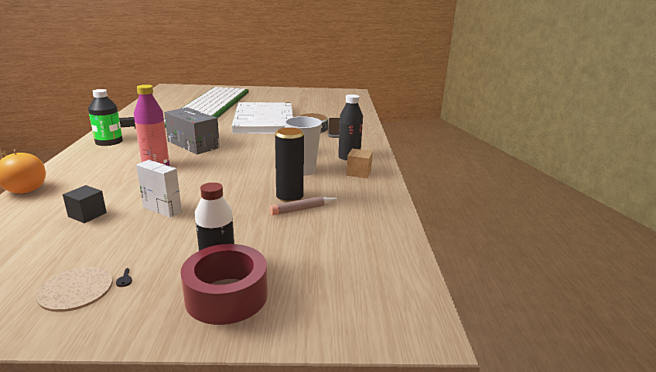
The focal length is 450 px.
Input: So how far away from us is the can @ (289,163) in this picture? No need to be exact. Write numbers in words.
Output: Eighty-two centimetres
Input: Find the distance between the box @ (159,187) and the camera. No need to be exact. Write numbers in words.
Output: Seventy-eight centimetres
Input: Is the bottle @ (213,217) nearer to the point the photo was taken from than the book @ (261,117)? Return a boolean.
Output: True
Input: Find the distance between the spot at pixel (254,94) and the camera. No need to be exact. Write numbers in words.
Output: One hundred fifty-nine centimetres
